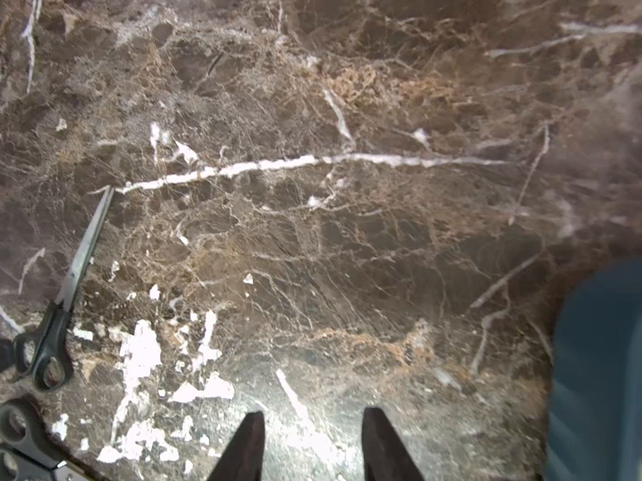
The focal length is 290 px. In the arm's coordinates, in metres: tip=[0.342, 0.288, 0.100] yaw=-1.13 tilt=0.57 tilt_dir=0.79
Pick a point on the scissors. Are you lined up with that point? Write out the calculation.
Scissors: pixel (38, 347)
Spot straight below the gripper: (339, 361)
Error right in the image ≈ -0.222 m
Error up in the image ≈ -0.002 m
Image right, in the arm's axes = (cos(yaw), sin(yaw)) = (cos(-1.13), sin(-1.13)) = (0.427, -0.904)
Image up, in the arm's axes = (-sin(yaw), cos(yaw)) = (0.904, 0.427)
Move = error right × image right + error up × image up = -0.222 × (0.427, -0.904) + (-0.002) × (0.904, 0.427) = (-0.097, 0.200) m
New position = tip + move = (0.342, 0.288) + (-0.097, 0.200) = (0.245, 0.488) m
Distance to move = √((-0.097)² + 0.200²) = 0.222 m
Lined up (within 0.02 m)? 0.222 ≥ 0.02, so no
